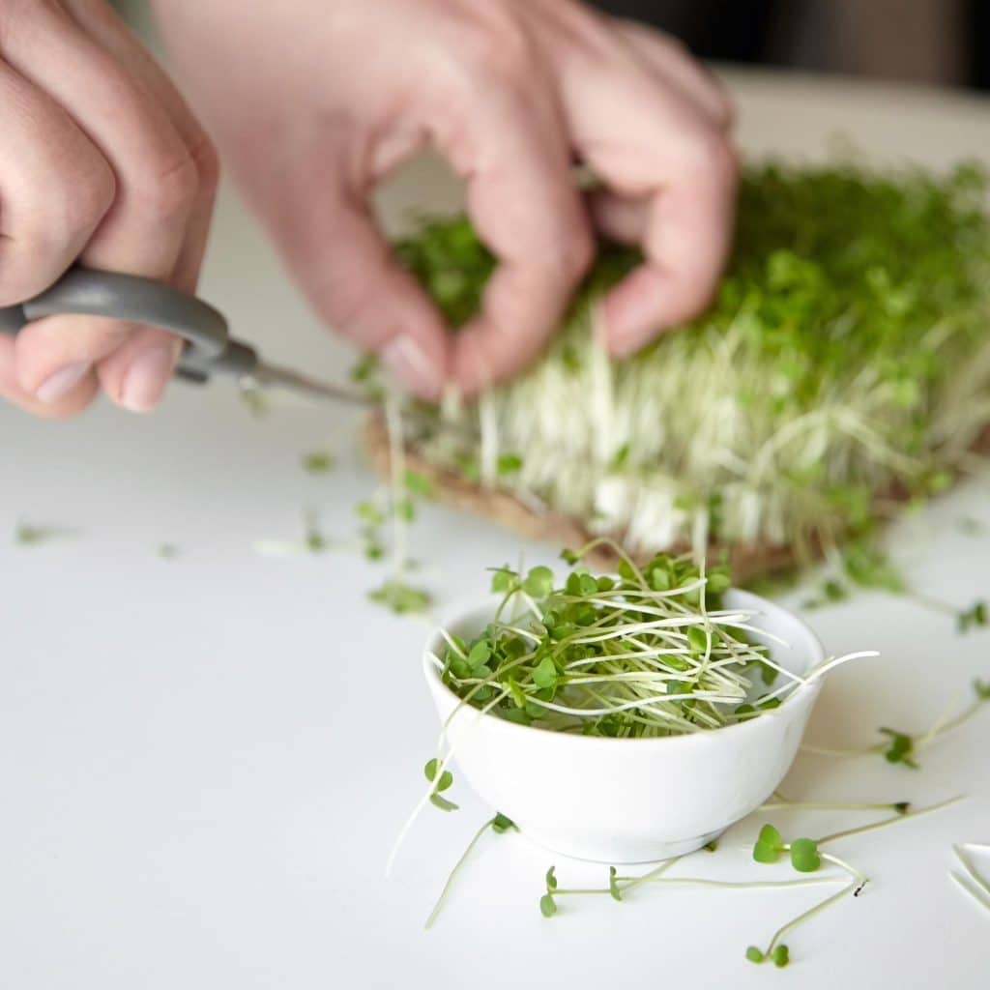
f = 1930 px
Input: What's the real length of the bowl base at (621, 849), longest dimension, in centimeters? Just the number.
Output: 3.6
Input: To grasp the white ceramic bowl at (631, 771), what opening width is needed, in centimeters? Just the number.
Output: 6.0
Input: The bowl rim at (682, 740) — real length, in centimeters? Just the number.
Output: 6.9
